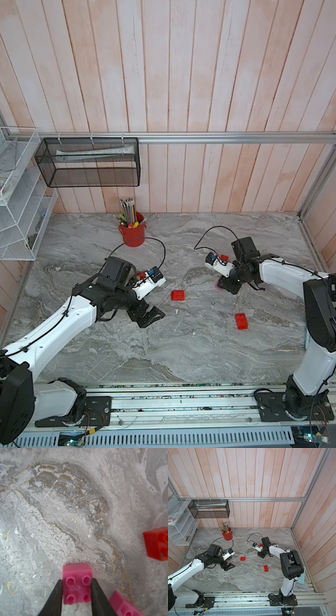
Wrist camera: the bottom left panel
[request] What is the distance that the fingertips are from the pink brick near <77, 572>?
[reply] 12 millimetres
